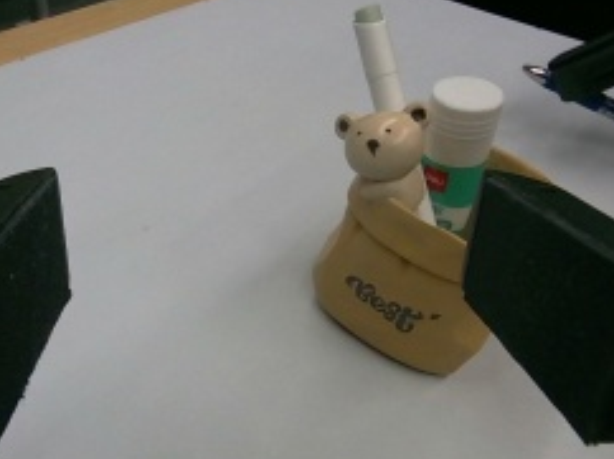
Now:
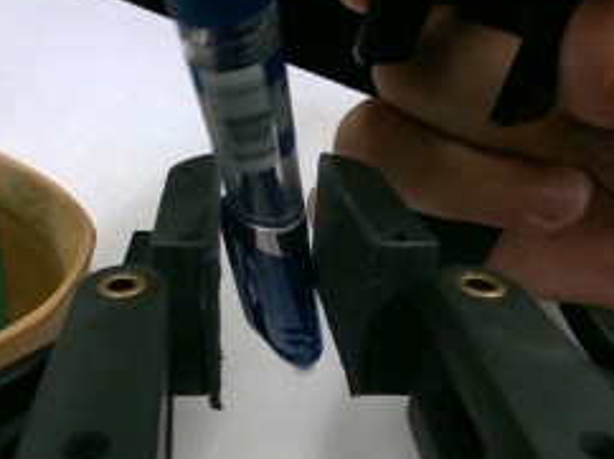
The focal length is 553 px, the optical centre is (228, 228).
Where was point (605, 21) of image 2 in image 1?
out of view
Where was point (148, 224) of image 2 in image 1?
hidden
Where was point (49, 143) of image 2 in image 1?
hidden
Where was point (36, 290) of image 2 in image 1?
hidden
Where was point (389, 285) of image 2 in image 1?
on the gripper
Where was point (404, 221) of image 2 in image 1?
on the gripper
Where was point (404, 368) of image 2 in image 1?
on the gripper
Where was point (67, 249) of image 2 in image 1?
hidden
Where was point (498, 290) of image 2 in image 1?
on the gripper
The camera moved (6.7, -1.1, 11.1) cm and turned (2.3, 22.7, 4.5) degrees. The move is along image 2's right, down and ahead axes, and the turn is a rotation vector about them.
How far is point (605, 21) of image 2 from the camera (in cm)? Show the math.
In image 1: out of view, so can't triangulate
Estimated depth ~ 8.1 cm
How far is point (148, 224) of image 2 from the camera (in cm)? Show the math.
In image 1: hidden, so can't triangulate
Estimated depth ~ 26.1 cm
